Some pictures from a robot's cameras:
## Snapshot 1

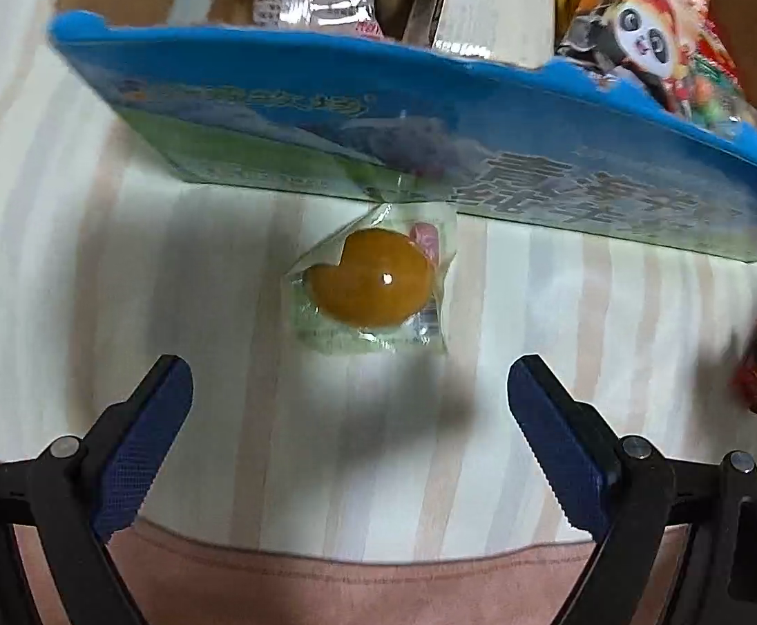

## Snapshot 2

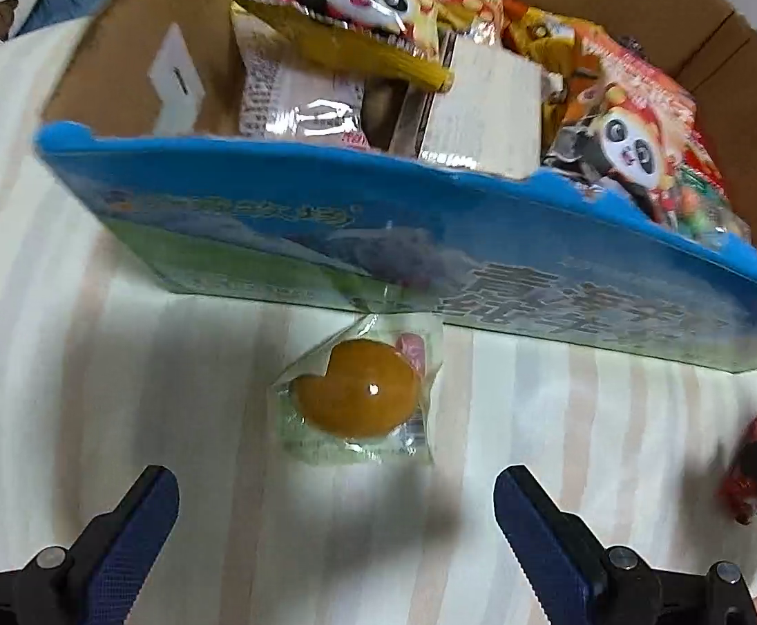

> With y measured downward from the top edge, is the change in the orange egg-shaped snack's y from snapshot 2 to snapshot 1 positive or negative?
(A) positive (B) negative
B
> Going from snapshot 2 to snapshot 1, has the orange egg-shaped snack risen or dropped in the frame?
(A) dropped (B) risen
B
